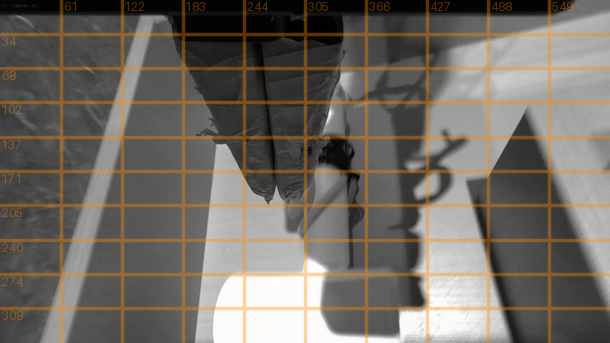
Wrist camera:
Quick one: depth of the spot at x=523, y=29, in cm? 37.9 cm
